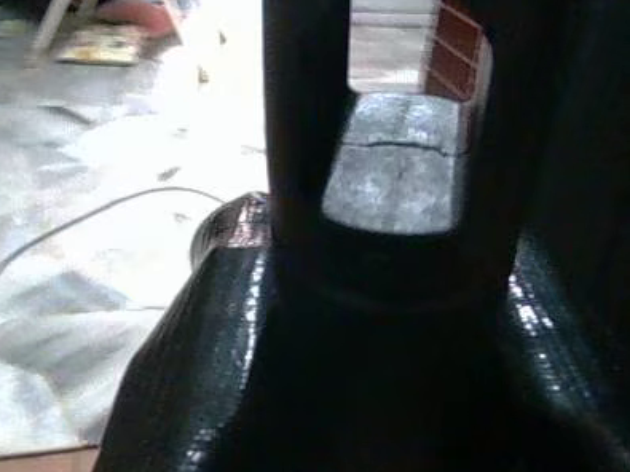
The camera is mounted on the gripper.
Which is further into the scene, pixel (90, 386) or pixel (7, 281)? Format: JSON
=> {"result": "pixel (7, 281)"}
depth from camera for pixel (61, 468)
In m, please. Format: JSON
=> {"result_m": 0.996}
Checking: how far is pixel (19, 463) from my camera right now in m? Format: JSON
=> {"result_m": 0.997}
How far back from the lens is pixel (10, 380) in m? Format: JSON
=> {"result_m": 1.121}
What's the spatial distance between pixel (19, 463) and pixel (61, 468) in m? Format: JSON
=> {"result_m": 0.063}
